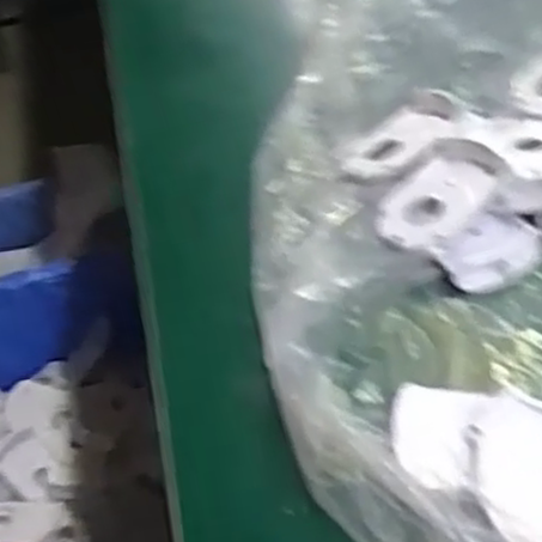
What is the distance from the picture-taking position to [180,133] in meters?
0.617

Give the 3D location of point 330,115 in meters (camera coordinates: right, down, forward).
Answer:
(0.041, -0.108, 0.615)

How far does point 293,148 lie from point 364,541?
268mm

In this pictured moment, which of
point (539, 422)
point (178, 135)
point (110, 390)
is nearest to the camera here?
point (539, 422)

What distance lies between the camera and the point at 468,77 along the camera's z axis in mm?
604

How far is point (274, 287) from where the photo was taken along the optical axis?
53.1 centimetres

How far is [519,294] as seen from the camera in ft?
1.676

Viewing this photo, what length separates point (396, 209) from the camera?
1.769 feet

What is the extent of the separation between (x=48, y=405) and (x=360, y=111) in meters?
0.507

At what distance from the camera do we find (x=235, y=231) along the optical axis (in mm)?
563

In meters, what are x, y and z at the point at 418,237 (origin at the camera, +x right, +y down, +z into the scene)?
(0.085, -0.019, 0.514)

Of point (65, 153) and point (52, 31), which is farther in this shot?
point (52, 31)

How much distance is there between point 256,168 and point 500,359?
19.0 centimetres

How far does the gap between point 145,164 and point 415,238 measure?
0.199 metres

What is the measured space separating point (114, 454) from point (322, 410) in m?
0.506

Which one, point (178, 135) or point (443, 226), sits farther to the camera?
point (178, 135)

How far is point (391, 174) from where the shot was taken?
557 mm

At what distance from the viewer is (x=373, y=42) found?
0.603 meters

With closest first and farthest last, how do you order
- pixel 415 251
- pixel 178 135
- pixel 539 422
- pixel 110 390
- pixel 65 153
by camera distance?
pixel 539 422 < pixel 415 251 < pixel 178 135 < pixel 110 390 < pixel 65 153

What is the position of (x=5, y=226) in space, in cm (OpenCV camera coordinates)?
(-45.8, -7.7, 152.8)

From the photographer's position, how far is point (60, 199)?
1464 millimetres

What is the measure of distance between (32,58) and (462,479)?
6.461ft

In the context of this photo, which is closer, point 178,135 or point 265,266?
point 265,266
